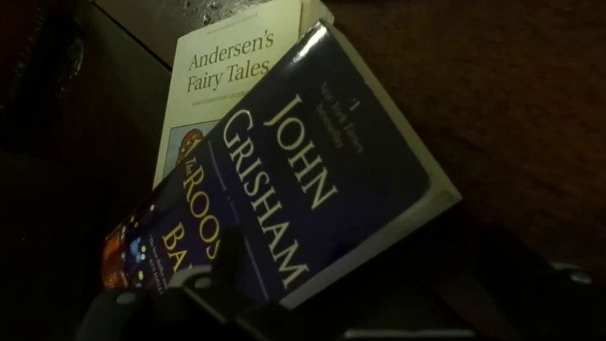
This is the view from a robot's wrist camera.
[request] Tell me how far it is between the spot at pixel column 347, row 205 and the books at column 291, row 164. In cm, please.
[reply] Best guess: 3.5 centimetres.
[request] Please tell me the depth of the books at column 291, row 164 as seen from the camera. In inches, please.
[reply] Maybe 7.5 inches.
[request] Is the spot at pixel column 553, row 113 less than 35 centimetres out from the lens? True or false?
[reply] true
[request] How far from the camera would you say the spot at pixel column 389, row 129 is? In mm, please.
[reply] Estimated at 165 millimetres.
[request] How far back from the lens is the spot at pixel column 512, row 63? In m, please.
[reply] Roughly 0.203 metres.
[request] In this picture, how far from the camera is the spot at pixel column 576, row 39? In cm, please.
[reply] Close to 19.0 centimetres.
